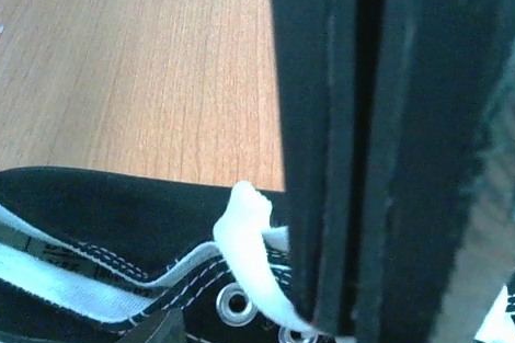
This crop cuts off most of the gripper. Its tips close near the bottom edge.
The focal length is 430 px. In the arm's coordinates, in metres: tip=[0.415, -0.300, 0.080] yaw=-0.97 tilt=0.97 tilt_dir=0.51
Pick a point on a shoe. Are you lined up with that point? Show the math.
Shoe: pixel (54, 258)
Spot straight below the gripper: (282, 338)
Offset right in the image ≈ -0.062 m
Offset up in the image ≈ 0.024 m
Image right, in the arm's axes = (cos(yaw), sin(yaw)) = (cos(-0.97), sin(-0.97)) = (0.565, -0.825)
Image up, in the arm's axes = (-sin(yaw), cos(yaw)) = (0.825, 0.565)
Move = offset right · image right + offset up · image up = -0.062 · (0.565, -0.825) + 0.024 · (0.825, 0.565) = (-0.015, 0.065) m
Goal = tip + move = (0.415, -0.300) + (-0.015, 0.065) = (0.400, -0.235) m
Length of the move = √((-0.015)² + 0.065²) = 0.067 m
Lined up (within 0.02 m)? 0.067 ≥ 0.02, so no
